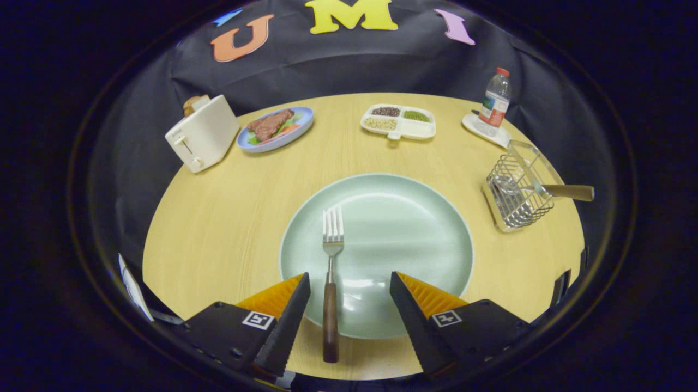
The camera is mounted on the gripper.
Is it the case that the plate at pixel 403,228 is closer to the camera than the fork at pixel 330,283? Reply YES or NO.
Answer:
NO
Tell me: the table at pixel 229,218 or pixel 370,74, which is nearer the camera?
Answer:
the table at pixel 229,218
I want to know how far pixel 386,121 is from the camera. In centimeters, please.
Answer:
33.2cm
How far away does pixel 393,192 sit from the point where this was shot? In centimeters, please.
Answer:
21.5cm
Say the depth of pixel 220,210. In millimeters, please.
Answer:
232mm
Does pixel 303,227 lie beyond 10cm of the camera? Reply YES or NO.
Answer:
YES
